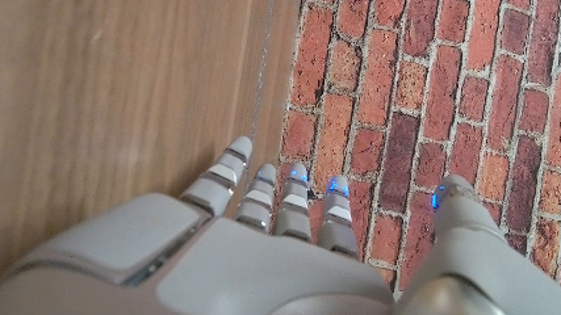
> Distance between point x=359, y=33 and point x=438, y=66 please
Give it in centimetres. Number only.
17.5
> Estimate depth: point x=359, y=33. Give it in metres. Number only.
0.582
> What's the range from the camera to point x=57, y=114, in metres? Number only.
0.091
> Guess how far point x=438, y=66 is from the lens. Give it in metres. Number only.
0.567
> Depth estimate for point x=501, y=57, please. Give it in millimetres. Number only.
558
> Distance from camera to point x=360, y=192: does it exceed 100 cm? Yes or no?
No
